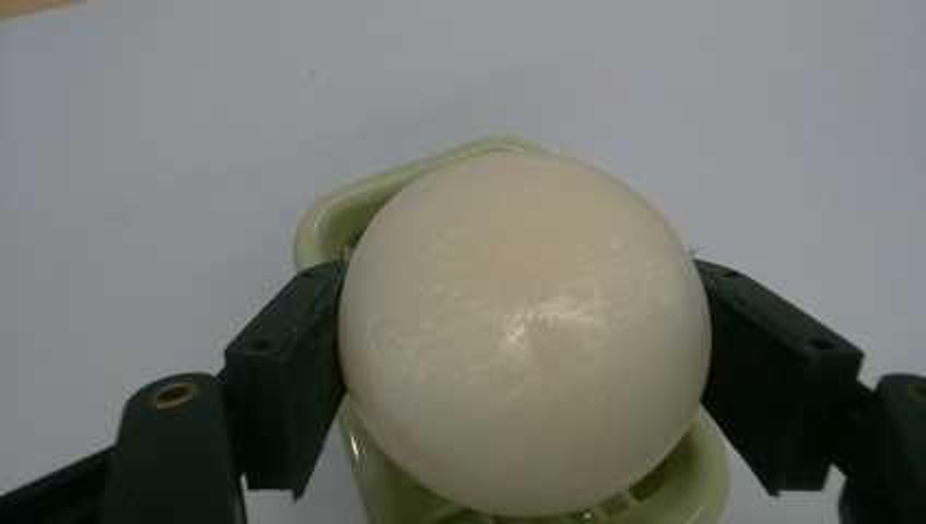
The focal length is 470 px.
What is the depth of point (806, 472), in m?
0.069
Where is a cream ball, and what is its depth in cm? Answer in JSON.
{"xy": [525, 332], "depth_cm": 6.8}
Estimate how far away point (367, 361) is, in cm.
7.4
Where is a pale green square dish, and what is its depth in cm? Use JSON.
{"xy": [680, 496], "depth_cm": 10.9}
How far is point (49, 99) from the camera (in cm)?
20.4
